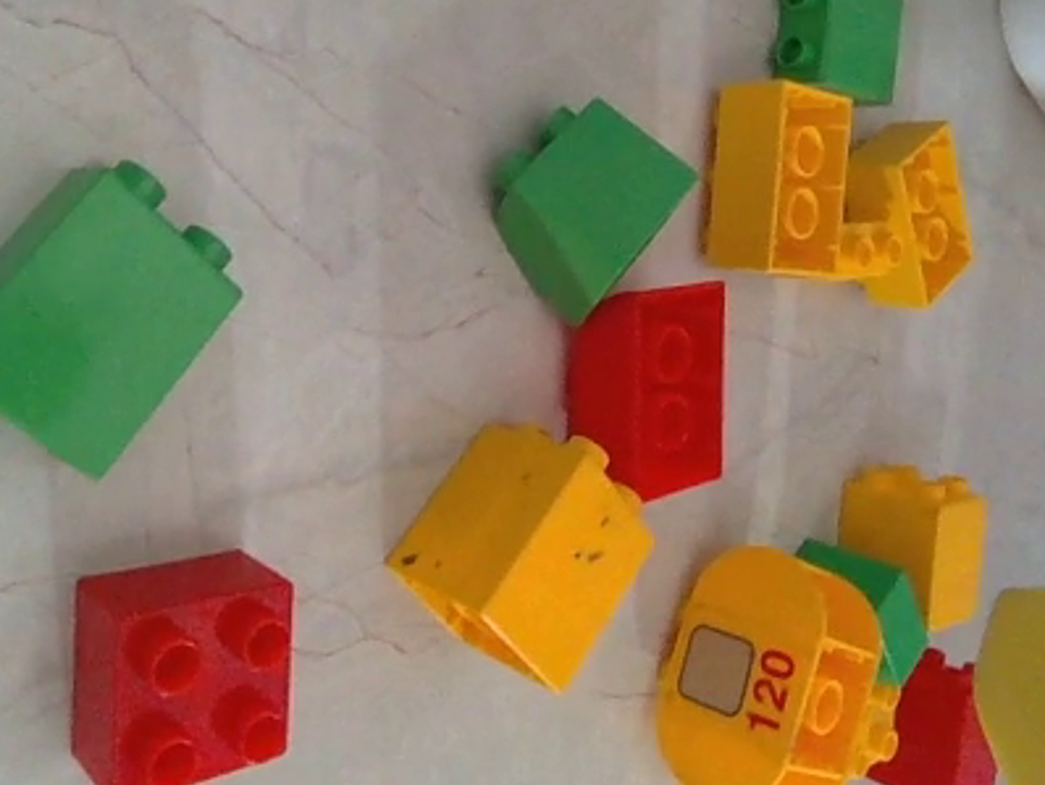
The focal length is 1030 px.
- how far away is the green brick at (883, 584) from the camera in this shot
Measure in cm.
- Depth: 29.0 cm.
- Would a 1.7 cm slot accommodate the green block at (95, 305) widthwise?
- No.
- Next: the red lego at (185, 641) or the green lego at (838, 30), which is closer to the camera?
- The red lego is nearer the lens.
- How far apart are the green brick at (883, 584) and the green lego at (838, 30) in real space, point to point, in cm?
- It comes to 15.6 cm.
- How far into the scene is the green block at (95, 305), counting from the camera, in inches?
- About 6.2 in from the camera.
